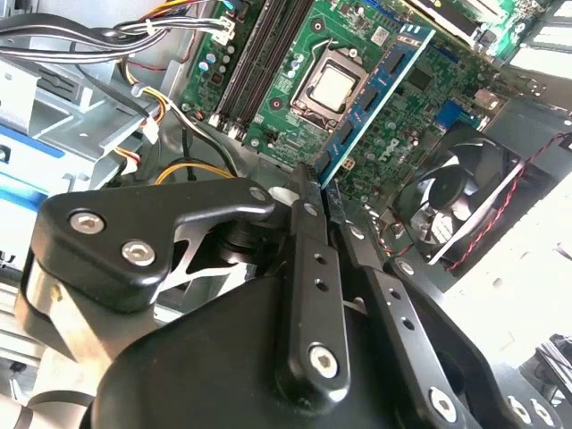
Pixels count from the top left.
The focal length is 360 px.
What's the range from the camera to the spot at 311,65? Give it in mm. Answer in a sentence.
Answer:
From the lens, the spot at 311,65 is about 311 mm away.
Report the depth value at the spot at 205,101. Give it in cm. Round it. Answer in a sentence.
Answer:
The spot at 205,101 is at a depth of 33 cm.
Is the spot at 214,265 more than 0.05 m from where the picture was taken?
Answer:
Yes.
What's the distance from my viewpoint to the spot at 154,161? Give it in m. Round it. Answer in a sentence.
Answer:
The estimated depth of the spot at 154,161 from the camera is 0.37 m.
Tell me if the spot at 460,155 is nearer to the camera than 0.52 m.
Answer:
Yes.
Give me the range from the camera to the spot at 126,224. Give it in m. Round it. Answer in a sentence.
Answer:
From where the picture was taken, the spot at 126,224 is about 0.08 m away.
